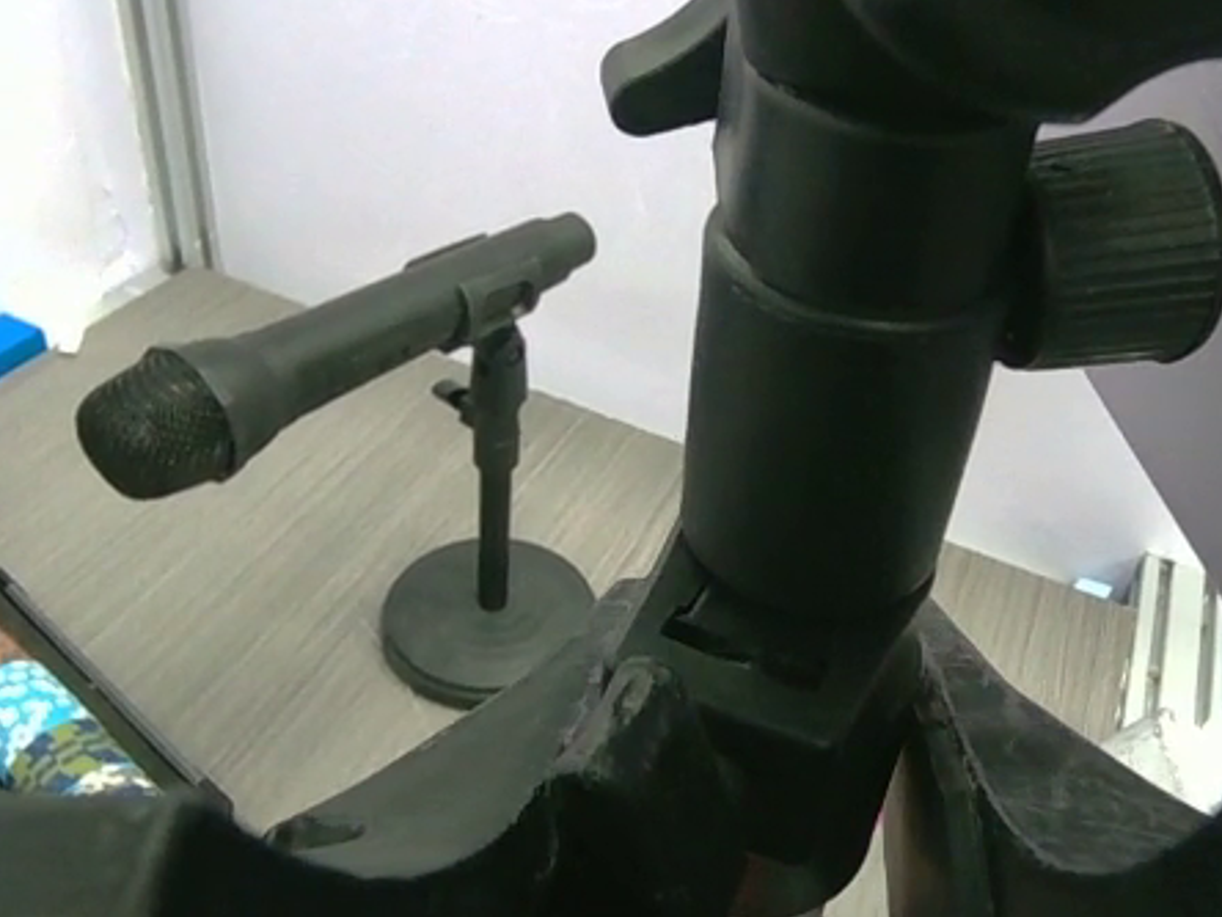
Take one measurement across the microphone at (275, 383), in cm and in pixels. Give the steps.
True span: about 19.4 cm
Edge pixels: (83, 450), (551, 288)
Span in the image = sqrt((551 - 83)^2 + (450 - 288)^2) = 495 px
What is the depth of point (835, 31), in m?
0.07
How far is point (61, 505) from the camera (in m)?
0.66
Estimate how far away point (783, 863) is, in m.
0.11
